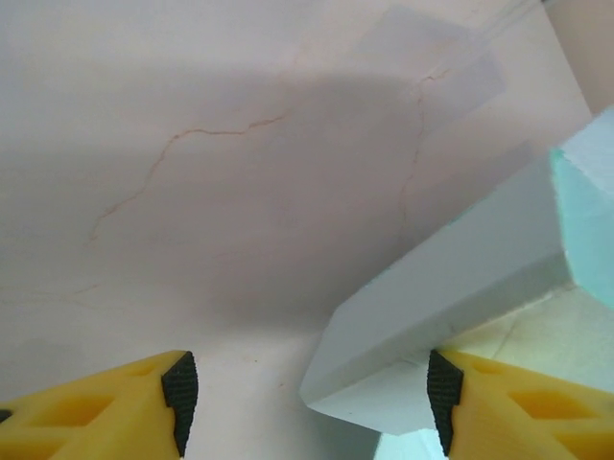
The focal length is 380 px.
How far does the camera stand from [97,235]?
150 millimetres

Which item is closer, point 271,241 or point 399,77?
point 271,241

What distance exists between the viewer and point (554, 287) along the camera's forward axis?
74mm

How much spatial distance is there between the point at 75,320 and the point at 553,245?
152 millimetres

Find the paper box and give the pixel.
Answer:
[451,288]

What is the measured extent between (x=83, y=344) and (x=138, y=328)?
19 millimetres

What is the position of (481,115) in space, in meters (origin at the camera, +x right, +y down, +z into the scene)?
(0.176, -0.115, 0.379)

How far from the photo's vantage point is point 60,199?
0.147 m

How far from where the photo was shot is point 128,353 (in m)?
0.144

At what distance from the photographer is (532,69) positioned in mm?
516

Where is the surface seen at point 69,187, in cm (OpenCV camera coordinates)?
(-9.5, -1.7, 15.0)

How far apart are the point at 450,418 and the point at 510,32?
23.07 inches

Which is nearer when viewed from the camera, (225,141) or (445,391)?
(445,391)

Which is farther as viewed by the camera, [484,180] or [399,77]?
[484,180]

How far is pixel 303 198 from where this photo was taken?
0.709ft

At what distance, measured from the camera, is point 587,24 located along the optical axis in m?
0.652

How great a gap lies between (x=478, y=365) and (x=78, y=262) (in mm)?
141

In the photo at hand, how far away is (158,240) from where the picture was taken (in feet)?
0.536
